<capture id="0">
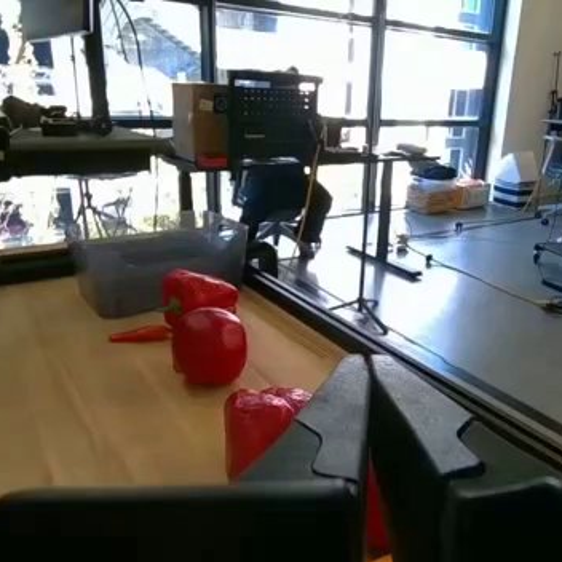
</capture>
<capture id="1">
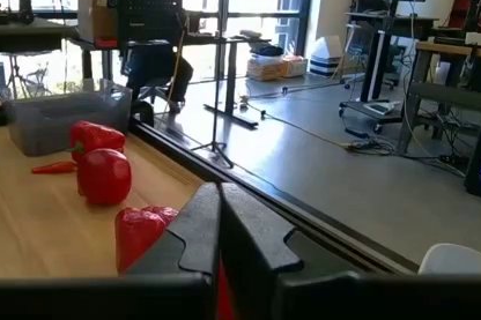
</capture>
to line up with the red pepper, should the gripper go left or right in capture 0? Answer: Left.
